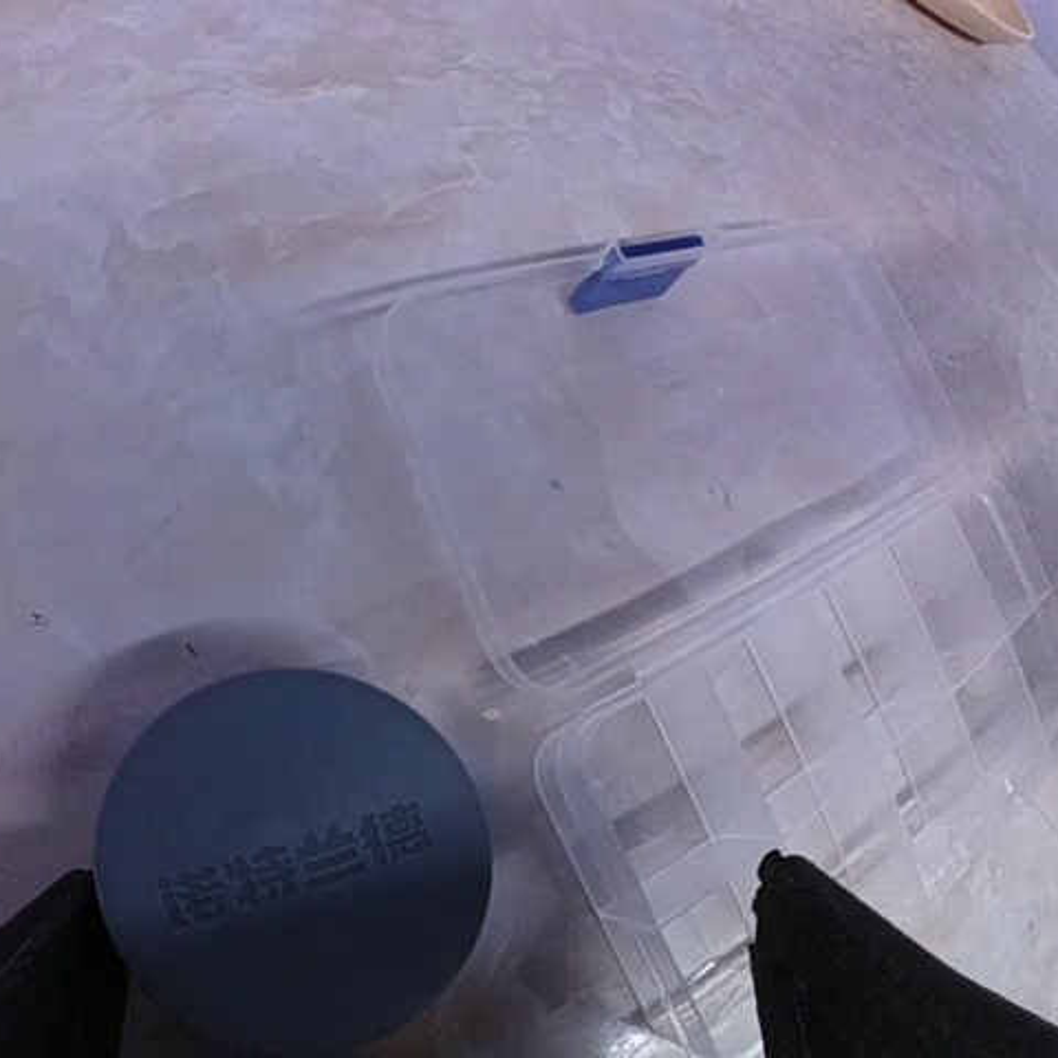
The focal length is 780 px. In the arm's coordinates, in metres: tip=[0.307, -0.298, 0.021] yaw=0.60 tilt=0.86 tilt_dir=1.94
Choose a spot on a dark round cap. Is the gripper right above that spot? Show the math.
Dark round cap: at (294, 847)
Spot straight below the gripper: (434, 915)
Gap right in the picture ~ -0.019 m
Gap up in the picture ~ 0.009 m
Picture right, in the arm's axes = (cos(yaw), sin(yaw)) = (cos(0.60), sin(0.60)) = (0.825, 0.565)
Picture up, in the arm's axes = (-sin(yaw), cos(yaw)) = (-0.565, 0.825)
Move = gap right * picture right + gap up * picture up = -0.019 * (0.825, 0.565) + 0.009 * (-0.565, 0.825) = (-0.021, -0.003) m
Target = tip + move = (0.307, -0.298) + (-0.021, -0.003) = (0.286, -0.301) m
Distance to move = sqrt((-0.021)**2 + (-0.003)**2) = 0.021 m
Lined up (within 0.02 m)? 0.021 >= 0.02, so no
